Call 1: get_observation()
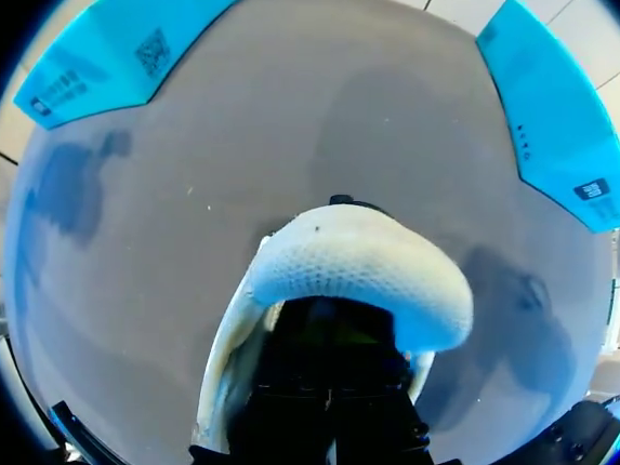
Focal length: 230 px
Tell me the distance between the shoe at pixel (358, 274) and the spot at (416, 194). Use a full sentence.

The shoe at pixel (358, 274) and the spot at (416, 194) are 14.3 centimetres apart.

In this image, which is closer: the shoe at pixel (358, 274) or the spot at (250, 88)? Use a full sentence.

Of the shoe at pixel (358, 274) and the spot at (250, 88), nearest the camera position is the shoe at pixel (358, 274).

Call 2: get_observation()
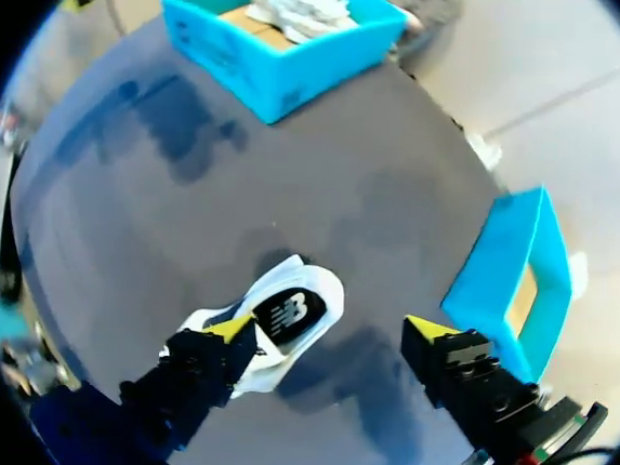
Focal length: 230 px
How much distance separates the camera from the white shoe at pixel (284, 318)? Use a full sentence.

From the viewpoint of this photo, the white shoe at pixel (284, 318) is 25.4 centimetres away.

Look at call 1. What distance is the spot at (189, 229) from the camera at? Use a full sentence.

The range from the camera to the spot at (189, 229) is 14.7 centimetres.

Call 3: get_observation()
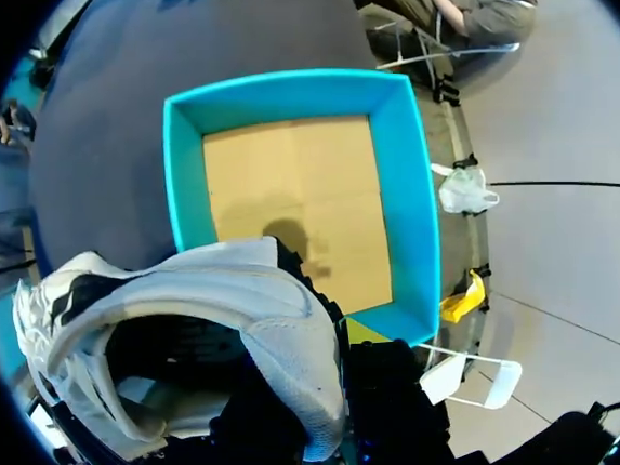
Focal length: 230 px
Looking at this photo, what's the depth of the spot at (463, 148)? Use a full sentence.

From where the picture was taken, the spot at (463, 148) is about 125.2 centimetres away.

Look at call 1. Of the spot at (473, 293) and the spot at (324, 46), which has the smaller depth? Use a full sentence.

In the comparison between the spot at (473, 293) and the spot at (324, 46), the closer to the camera is the spot at (473, 293).

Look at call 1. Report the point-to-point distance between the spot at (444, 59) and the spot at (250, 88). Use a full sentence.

The spot at (250, 88) lies at a distance from the spot at (444, 59) of about 24.5 centimetres.

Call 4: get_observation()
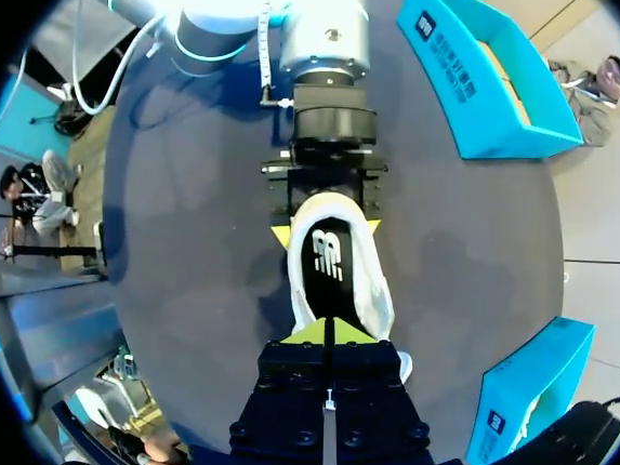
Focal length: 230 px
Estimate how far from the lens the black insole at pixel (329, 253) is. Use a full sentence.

In this image, the depth of the black insole at pixel (329, 253) is roughly 25.1 centimetres.

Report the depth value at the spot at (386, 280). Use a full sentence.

The distance between the lens and the spot at (386, 280) is 29.0 centimetres.

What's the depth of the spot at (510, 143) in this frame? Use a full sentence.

Along the camera's viewing axis, the spot at (510, 143) is 21.5 centimetres out.

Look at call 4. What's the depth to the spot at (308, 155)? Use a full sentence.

The spot at (308, 155) sits 21.2 centimetres from the camera.

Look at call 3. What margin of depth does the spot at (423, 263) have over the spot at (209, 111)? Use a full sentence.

Depth-wise, the spot at (423, 263) exceeds the spot at (209, 111) by 4.1 centimetres.

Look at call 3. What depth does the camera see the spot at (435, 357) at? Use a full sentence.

The range from the camera to the spot at (435, 357) is 132.9 centimetres.

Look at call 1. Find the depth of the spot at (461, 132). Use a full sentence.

Looking through the camera, the spot at (461, 132) is about 17.2 centimetres away.

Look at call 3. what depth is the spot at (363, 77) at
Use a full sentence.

The spot at (363, 77) has a depth from the camera of 22.3 centimetres.

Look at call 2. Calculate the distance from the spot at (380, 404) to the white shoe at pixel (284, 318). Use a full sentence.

The spot at (380, 404) and the white shoe at pixel (284, 318) sit about 25.3 centimetres from each other.

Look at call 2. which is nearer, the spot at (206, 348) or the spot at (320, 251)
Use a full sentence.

Of the spot at (206, 348) and the spot at (320, 251), the camera is closer to the spot at (206, 348).

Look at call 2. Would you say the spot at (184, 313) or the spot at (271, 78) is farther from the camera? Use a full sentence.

Given the spot at (184, 313) and the spot at (271, 78), the farther one from the lens is the spot at (184, 313).

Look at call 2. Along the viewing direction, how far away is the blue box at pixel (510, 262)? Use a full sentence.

The range from the camera to the blue box at pixel (510, 262) is 25.4 centimetres.

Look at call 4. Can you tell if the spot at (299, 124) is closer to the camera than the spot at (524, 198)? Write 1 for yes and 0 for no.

1

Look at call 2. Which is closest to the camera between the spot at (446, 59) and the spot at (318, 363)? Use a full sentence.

Of the spot at (446, 59) and the spot at (318, 363), nearest the camera position is the spot at (318, 363).

